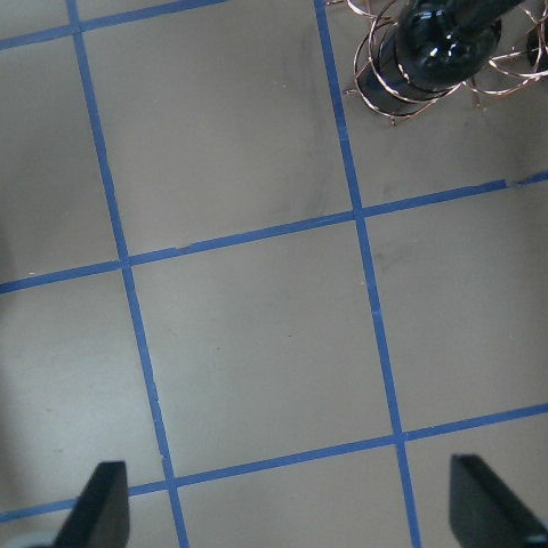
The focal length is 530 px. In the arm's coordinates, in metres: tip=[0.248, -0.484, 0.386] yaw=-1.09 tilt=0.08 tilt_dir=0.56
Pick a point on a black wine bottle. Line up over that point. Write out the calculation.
Black wine bottle: at (442, 40)
Going straight down, the gripper lands at: (261, 325)
Gap right in the picture ≈ 0.122 m
Gap up in the picture ≈ 0.212 m
Picture right, in the arm's axes = (cos(yaw), sin(yaw)) = (cos(-1.09), sin(-1.09)) = (0.462, -0.887)
Picture up, in the arm's axes = (-sin(yaw), cos(yaw)) = (0.887, 0.462)
Move = gap right × picture right + gap up × picture up = 0.122 × (0.462, -0.887) + 0.212 × (0.887, 0.462) = (0.244, -0.010) m
Goal = tip + move = (0.248, -0.484) + (0.244, -0.010) = (0.492, -0.494) m
Length of the move = √(0.244² + (-0.010)²) = 0.244 m
Lined up already (within 0.02 m)? 0.244 ≥ 0.02, so no
